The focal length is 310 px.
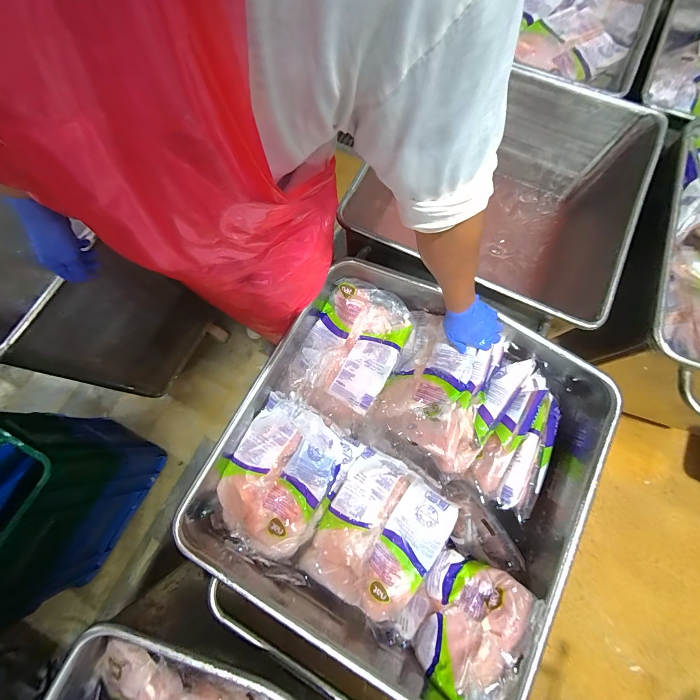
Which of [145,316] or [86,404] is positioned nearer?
[145,316]

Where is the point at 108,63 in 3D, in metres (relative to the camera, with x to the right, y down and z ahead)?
(-0.110, -0.131, 0.144)

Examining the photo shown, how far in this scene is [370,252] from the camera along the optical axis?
811mm

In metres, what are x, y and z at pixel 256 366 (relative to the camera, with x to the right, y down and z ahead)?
(-0.410, 0.073, 1.383)

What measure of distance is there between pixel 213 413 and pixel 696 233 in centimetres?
159.6

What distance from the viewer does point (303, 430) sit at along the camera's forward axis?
676 millimetres

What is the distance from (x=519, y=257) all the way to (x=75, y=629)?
1975 mm

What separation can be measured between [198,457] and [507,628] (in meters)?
1.123

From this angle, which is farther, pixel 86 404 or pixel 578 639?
pixel 86 404

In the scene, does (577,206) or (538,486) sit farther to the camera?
(577,206)

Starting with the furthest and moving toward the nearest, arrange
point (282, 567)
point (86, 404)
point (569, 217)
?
point (86, 404)
point (569, 217)
point (282, 567)

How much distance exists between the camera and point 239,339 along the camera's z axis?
4.559 feet

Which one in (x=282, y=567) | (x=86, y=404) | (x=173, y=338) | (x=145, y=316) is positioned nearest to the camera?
(x=282, y=567)

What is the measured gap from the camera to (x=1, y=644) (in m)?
0.935

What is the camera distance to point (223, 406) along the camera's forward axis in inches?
51.68

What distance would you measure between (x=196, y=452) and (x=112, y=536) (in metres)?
0.376

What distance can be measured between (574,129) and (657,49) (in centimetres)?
33.4

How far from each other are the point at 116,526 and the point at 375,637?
3.421 ft

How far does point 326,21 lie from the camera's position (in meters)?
0.149

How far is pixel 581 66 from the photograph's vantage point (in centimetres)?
92.7

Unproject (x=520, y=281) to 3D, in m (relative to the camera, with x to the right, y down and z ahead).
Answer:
(0.564, -0.226, 1.037)

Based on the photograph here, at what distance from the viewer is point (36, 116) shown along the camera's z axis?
0.530ft

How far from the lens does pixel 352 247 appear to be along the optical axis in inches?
32.19
